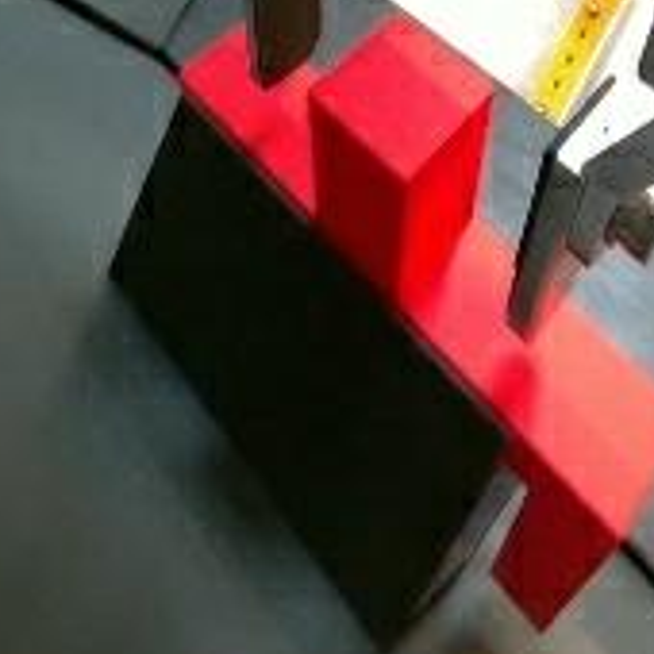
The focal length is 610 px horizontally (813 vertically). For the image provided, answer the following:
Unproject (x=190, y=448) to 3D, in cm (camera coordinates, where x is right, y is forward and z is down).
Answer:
(-3.4, 15.4, 2.3)

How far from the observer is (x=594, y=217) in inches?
4.06

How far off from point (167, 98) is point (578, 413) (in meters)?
0.368

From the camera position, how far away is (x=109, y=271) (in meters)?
0.192

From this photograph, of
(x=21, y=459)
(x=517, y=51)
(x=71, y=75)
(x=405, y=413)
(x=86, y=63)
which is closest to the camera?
(x=21, y=459)

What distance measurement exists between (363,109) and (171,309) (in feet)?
0.257

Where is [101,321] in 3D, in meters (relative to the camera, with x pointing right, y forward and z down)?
(-0.062, 0.170, -0.001)

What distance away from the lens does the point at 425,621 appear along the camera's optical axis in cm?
16.3

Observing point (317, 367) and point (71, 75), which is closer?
point (317, 367)

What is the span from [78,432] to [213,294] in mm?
50

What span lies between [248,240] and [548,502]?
3.57 inches

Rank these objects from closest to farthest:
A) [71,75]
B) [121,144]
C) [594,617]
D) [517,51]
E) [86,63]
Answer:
[594,617] < [121,144] < [71,75] < [86,63] < [517,51]

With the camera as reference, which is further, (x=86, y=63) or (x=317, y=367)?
(x=86, y=63)

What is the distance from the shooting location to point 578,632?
0.710 feet

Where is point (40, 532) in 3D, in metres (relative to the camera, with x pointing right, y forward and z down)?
(-0.050, 0.109, 0.027)

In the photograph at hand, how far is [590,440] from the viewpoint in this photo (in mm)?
124

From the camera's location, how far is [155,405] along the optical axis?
157mm

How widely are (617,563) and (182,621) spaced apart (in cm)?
26.4

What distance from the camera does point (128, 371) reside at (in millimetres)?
161

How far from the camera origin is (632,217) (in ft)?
0.391

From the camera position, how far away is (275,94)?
179 mm

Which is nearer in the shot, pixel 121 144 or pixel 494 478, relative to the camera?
pixel 494 478

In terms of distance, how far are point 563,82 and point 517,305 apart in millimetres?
448
